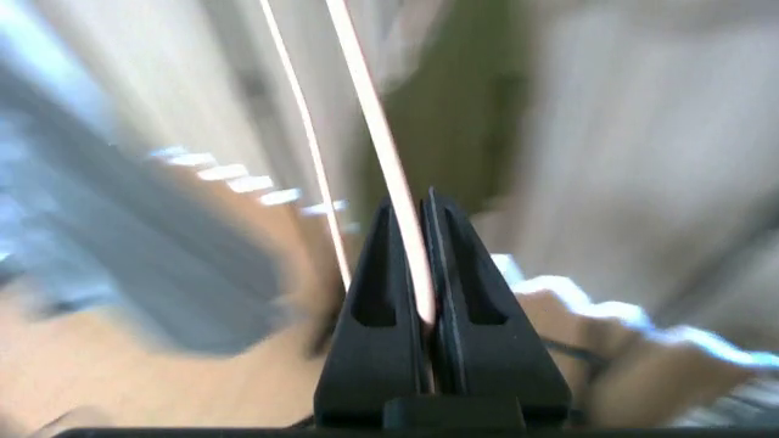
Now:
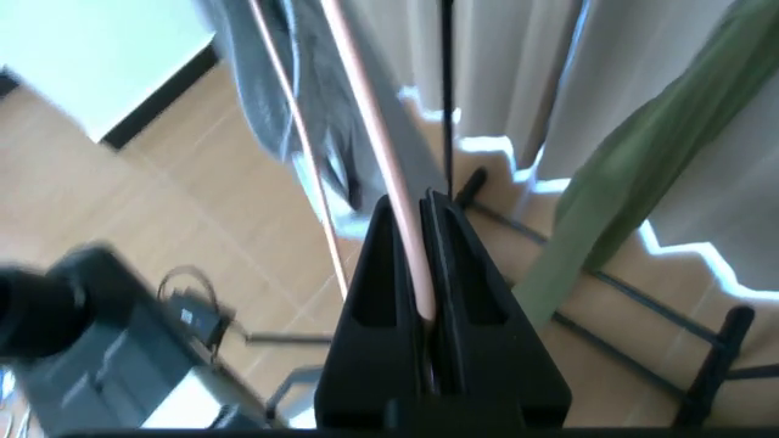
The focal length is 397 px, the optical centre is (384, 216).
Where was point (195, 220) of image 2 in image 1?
[75, 357]
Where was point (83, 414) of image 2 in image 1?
out of view
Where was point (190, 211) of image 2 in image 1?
[69, 347]
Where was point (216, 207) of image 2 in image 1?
[99, 337]
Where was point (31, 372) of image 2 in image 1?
out of view
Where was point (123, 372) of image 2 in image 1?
out of view
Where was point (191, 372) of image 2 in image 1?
out of view
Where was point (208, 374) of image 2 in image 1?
out of view
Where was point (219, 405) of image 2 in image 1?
out of view
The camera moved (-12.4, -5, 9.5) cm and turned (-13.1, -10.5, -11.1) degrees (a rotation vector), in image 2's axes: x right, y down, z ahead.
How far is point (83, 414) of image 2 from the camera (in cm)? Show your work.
Match in image 1: out of view, so can't triangulate
Depth by eye ≈ 36.8 cm
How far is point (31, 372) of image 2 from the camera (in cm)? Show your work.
Match in image 1: out of view, so can't triangulate
Depth by eye ≈ 39.0 cm
